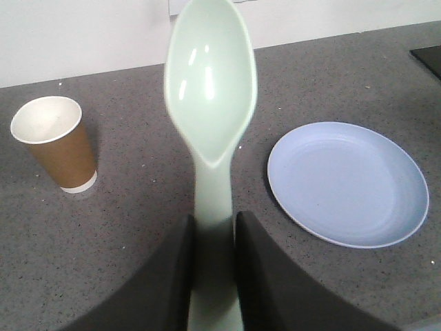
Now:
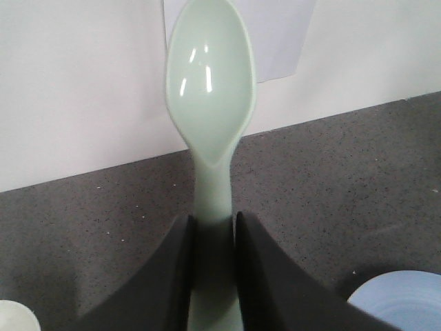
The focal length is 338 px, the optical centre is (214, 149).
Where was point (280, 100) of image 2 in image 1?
[256, 22]
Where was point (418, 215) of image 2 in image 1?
[351, 101]
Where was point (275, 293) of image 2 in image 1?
on the gripper
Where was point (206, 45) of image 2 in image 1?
moved
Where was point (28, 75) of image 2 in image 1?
out of view
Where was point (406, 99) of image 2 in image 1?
[360, 32]
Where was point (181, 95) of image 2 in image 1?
moved
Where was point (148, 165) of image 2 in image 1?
[153, 69]
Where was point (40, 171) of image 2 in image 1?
[73, 65]
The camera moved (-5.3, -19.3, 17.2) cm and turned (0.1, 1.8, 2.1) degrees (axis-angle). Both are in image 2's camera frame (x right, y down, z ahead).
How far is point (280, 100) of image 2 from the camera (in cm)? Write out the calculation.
In image 1: (256, 22)
Lens distortion: small
Corrected for the turn = (256, 22) rotated by (-0.1, -1.8, -2.1) degrees = (241, 22)
Shift in y = 22 - 100 = -78 px
Pixels from centre = 22 - 149 = -127 px
Depth = (focal length * move down - pixels from centre * move ahead) / shift = (338 * (-19.3) - (-127) * 17.2) / (-78) = (-6523.4 - (-2184.4)) / (-78) = -4339 / (-78) = 55.6 cm
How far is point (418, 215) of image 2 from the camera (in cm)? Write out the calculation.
In image 1: (351, 101)
Lens distortion: small
Corrected for the turn = (351, 101) rotated by (-0.1, -1.8, -2.1) degrees = (337, 97)
Shift in y = 97 - 215 = -118 px
Pixels from centre = 97 - 149 = -52 px
Depth = (focal length * move down - pixels from centre * move ahead) / shift = (338 * (-19.3) - (-52) * 17.2) / (-118) = (-6523.4 - (-894.4)) / (-118) = -5629 / (-118) = 47.7 cm
